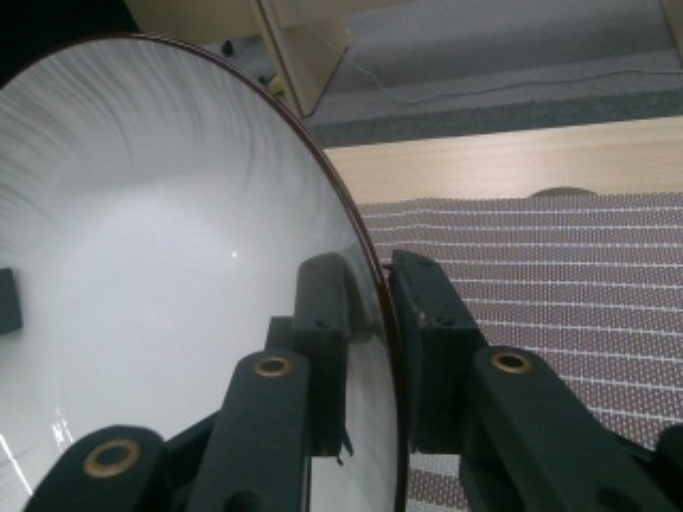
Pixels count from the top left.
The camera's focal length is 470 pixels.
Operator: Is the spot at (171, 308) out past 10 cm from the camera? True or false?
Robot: True
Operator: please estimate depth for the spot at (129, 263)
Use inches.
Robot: 6.5 in
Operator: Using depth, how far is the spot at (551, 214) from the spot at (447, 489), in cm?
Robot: 16.0 cm
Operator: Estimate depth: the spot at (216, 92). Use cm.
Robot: 11.3 cm
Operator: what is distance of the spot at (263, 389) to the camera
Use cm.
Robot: 6.2 cm
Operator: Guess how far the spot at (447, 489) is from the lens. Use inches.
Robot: 7.3 in
